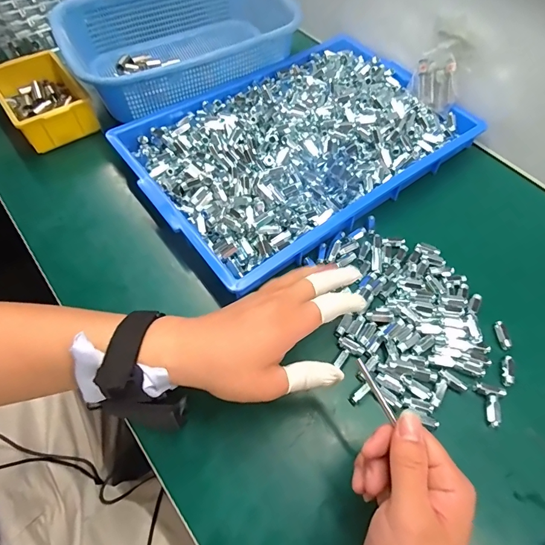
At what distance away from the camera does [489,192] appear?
1.637ft

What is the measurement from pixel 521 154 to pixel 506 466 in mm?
390

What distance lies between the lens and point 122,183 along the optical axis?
19.90 inches

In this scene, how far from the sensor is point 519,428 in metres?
0.344

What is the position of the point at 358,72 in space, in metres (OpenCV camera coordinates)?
(0.132, -0.307, 0.561)

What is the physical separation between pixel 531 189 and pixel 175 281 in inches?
18.76

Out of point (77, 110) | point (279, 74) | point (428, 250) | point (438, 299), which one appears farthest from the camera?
point (279, 74)

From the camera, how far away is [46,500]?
1.426 ft

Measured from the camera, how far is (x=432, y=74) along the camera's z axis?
0.516 meters

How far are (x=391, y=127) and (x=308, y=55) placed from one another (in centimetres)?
20.6

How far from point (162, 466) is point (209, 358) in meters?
0.116

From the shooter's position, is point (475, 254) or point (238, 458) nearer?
point (238, 458)

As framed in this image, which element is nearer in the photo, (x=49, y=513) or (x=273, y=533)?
(x=273, y=533)

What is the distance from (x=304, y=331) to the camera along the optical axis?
302 mm

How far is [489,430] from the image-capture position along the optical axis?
34.3 centimetres

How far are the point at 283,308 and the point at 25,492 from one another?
355 millimetres

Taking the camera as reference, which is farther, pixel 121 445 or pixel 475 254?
pixel 121 445

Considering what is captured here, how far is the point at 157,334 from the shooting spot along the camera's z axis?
11.55 inches

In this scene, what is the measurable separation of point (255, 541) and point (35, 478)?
0.284 m

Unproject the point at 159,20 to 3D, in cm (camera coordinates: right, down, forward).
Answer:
(-19.4, -43.4, 64.0)

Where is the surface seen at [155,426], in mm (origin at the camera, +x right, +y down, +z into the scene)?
(-100, 132, 331)

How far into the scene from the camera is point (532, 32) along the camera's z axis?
1.466 feet

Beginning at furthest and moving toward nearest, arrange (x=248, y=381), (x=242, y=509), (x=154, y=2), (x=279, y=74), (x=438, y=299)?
(x=154, y=2) → (x=279, y=74) → (x=438, y=299) → (x=242, y=509) → (x=248, y=381)
